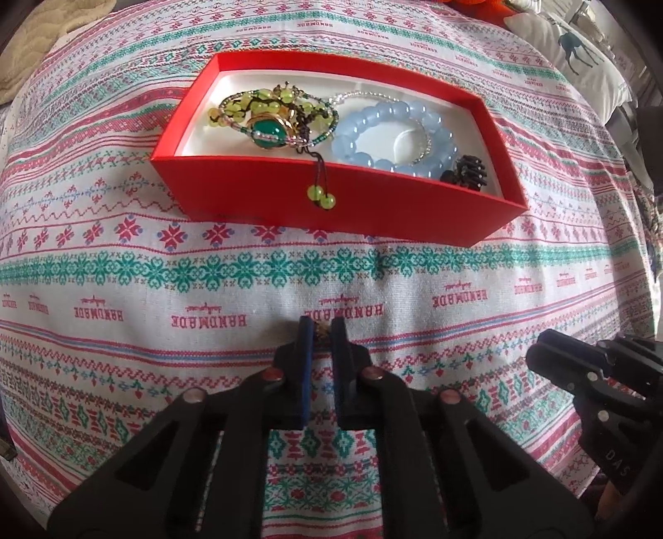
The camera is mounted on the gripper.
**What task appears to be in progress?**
The gripper appears to be handling a small item near an open container of bracelets.

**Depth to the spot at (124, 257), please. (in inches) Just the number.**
4.2

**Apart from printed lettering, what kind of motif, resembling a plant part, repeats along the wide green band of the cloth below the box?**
Floral

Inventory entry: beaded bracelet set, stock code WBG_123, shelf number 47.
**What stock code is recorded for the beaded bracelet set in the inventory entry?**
Stock code WBG_123

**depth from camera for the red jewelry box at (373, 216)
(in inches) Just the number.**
4.7

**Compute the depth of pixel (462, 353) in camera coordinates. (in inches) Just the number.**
4.9

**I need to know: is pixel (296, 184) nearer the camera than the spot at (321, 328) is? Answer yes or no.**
yes

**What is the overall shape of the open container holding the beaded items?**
Rectangular

